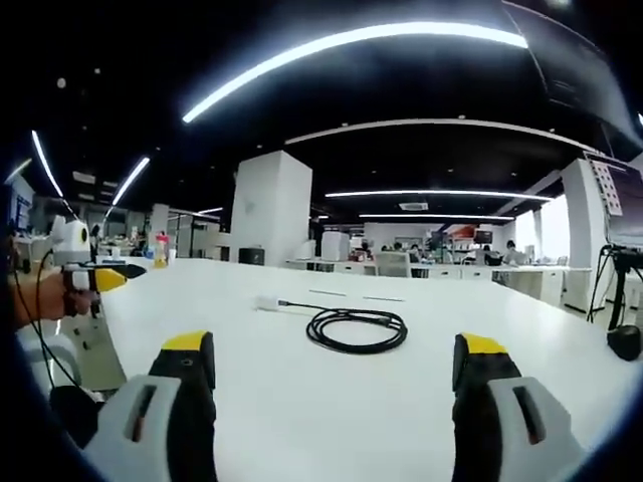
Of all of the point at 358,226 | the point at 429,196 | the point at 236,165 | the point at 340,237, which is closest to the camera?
the point at 340,237

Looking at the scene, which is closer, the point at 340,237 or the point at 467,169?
the point at 340,237

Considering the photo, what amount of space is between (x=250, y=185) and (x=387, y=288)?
345.7 cm

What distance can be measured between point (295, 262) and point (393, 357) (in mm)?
2941

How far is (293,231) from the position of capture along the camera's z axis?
3.710m

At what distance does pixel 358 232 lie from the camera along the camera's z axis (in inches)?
229.00

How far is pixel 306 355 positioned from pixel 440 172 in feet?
15.293

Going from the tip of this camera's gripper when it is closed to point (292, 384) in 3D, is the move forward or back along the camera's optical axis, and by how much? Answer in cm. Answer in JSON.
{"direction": "forward", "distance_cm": 4.2}

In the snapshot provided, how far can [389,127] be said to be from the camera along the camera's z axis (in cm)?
278.2

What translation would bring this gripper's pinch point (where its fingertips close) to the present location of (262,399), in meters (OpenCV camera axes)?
(-0.072, 0.077, 0.011)

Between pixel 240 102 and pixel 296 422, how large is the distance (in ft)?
10.340

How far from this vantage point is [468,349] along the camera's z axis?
0.258 ft

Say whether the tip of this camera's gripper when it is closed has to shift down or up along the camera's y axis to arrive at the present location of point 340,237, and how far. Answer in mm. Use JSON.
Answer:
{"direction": "up", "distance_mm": 154}

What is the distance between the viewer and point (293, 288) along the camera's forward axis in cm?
70.9

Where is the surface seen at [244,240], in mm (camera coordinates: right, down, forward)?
(-1537, -75, 3459)

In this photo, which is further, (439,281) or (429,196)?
(429,196)

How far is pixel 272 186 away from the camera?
333.3cm

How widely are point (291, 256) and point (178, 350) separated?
3.625m

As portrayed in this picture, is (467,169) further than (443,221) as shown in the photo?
No

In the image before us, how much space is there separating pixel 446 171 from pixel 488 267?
2398 millimetres

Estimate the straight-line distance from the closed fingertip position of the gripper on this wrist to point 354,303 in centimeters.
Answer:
41.1

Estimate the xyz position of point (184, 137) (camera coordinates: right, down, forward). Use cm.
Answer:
(-259.5, -188.1, 265.5)

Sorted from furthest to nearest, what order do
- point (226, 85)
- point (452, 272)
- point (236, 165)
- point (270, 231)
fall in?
1. point (236, 165)
2. point (270, 231)
3. point (452, 272)
4. point (226, 85)

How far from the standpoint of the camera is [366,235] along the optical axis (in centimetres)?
592.8

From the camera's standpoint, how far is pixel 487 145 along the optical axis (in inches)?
101.55

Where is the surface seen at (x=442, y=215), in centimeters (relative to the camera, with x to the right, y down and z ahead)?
(316.6, -85.3, 553.2)

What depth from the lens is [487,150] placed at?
2.703m
